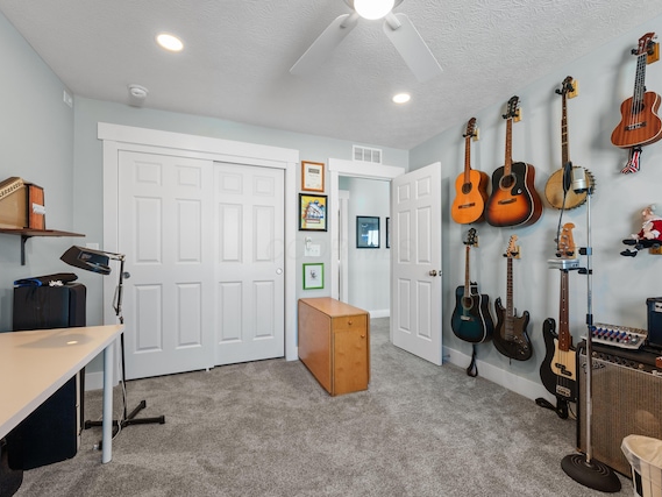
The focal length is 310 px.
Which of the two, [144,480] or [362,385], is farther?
[362,385]

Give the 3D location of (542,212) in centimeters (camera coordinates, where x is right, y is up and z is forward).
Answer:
(159, 27, 225)

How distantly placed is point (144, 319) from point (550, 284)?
10.9 ft

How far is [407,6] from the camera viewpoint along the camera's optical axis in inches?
61.8

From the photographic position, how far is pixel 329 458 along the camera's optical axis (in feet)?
5.55

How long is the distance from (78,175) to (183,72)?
4.14 ft

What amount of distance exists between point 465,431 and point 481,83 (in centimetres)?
245

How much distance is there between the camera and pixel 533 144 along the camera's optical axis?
232 cm

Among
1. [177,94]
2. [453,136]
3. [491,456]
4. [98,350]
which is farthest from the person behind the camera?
[453,136]

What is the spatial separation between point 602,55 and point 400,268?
2323 millimetres

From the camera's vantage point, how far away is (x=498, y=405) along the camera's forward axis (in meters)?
2.23

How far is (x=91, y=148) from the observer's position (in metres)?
2.62

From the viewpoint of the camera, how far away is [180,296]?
2.89m

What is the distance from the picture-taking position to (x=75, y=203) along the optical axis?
257 cm

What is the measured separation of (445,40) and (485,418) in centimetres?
245

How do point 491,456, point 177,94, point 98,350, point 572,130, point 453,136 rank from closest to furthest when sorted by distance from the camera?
point 98,350 → point 491,456 → point 572,130 → point 177,94 → point 453,136

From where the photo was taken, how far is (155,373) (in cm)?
280

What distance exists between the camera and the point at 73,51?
2.01 meters

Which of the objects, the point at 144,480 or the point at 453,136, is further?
the point at 453,136

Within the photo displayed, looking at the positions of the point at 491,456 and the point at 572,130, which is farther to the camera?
the point at 572,130

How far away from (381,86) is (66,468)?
3.05 metres

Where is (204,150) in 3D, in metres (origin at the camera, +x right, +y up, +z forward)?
(-1.19, 0.92, 2.93)

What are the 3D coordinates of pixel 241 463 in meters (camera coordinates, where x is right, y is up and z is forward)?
(-0.48, -1.15, 1.66)
